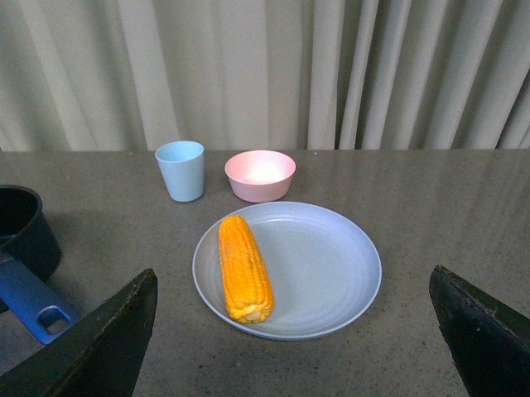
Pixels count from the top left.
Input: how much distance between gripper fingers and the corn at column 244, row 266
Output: It measures 26.6 cm.
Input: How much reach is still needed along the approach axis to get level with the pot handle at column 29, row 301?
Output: It's 11.6 cm.
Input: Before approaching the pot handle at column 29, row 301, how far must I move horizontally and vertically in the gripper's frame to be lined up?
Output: Move 20.4 cm to the left and 13.7 cm down.
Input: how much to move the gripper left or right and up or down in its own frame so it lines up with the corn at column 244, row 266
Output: Aligning the claw with the corn at column 244, row 266 in the gripper frame takes 3.1 cm to the left and 17.1 cm down.
